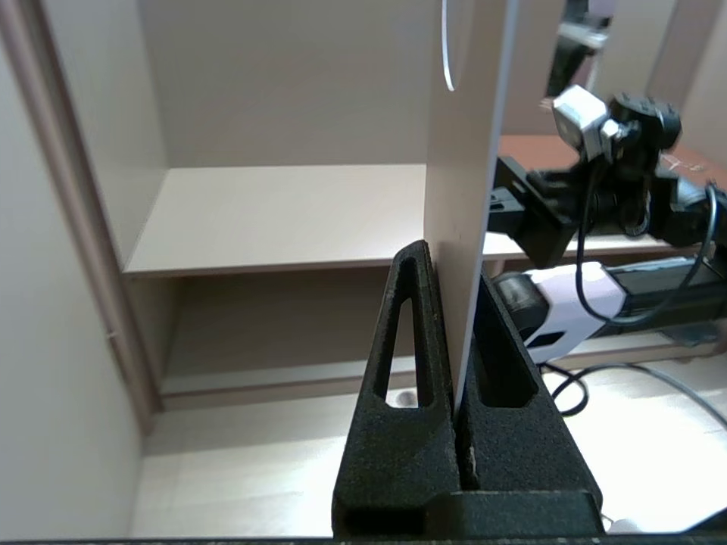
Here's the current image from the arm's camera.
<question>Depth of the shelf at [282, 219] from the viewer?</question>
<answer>46.5 inches</answer>
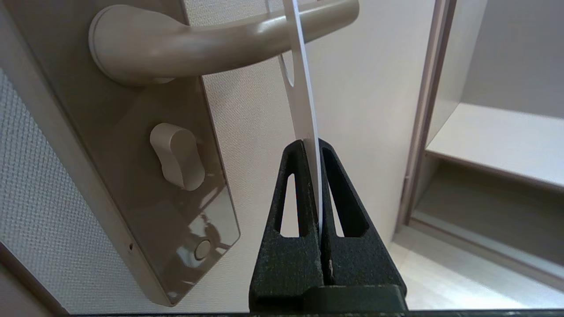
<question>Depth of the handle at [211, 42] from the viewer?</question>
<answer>4.5 inches</answer>
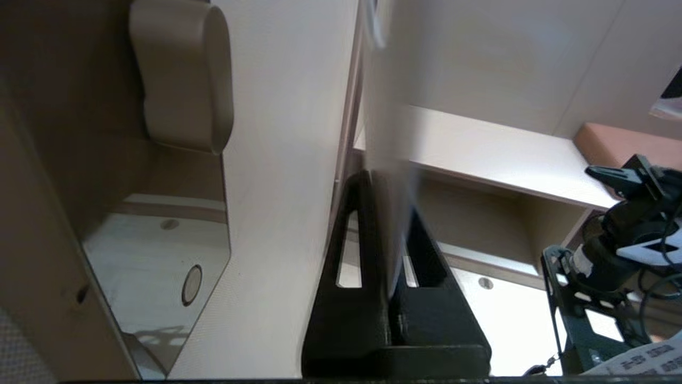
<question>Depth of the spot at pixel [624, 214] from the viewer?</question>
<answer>21.3 inches</answer>
